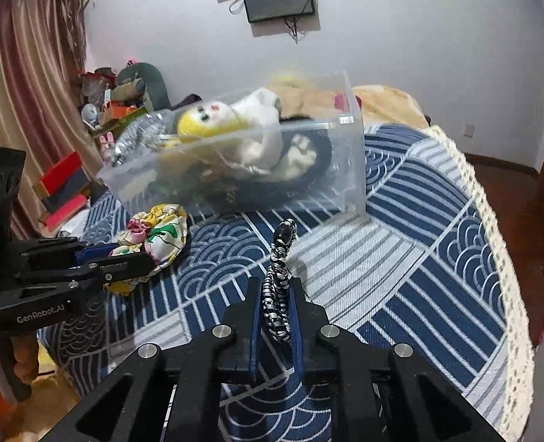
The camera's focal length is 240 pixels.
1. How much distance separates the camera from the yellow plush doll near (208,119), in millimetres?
158mm
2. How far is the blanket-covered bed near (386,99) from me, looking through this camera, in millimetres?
615mm
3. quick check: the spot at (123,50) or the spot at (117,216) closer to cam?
The spot at (117,216)
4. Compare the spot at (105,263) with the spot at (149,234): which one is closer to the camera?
The spot at (105,263)
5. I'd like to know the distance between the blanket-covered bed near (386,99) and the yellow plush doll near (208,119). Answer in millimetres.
682mm
